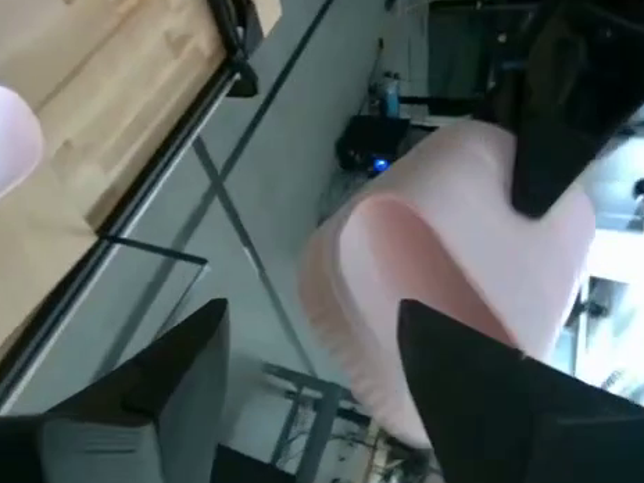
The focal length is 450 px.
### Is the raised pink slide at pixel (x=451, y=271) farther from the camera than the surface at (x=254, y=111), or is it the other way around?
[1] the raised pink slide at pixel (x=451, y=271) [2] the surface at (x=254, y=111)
2

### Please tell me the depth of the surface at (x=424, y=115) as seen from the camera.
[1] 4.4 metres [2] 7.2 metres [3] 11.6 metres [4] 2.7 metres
1

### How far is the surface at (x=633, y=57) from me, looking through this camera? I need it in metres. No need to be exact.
0.2 metres

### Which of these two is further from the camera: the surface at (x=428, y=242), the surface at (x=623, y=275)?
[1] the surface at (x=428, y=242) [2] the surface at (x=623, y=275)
2

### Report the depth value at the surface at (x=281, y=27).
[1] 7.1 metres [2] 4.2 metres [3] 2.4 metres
3

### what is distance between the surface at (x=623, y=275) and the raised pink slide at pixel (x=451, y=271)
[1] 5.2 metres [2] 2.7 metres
1

